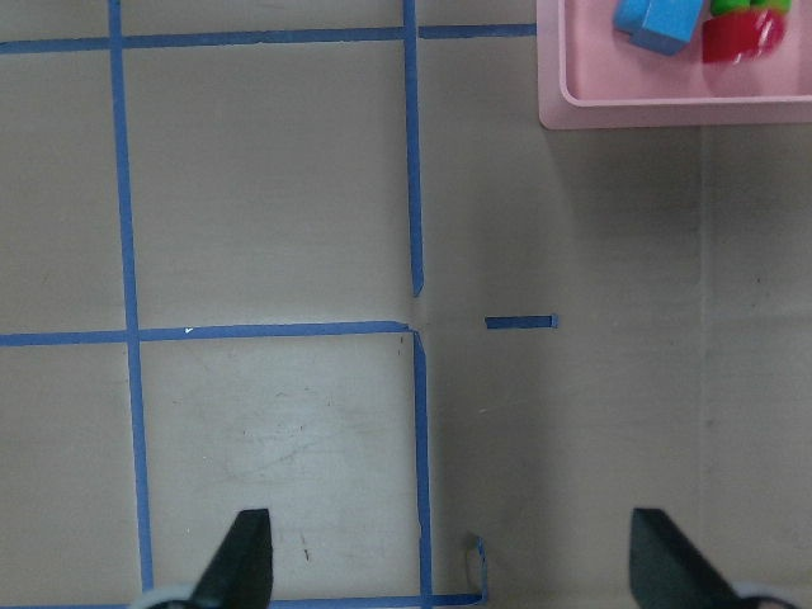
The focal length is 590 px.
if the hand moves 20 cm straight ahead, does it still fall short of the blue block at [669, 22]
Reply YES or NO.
YES
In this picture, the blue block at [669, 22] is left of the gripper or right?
right
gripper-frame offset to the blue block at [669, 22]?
right 18.2 cm; up 23.9 cm; forward 31.4 cm
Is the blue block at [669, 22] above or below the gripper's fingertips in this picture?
above
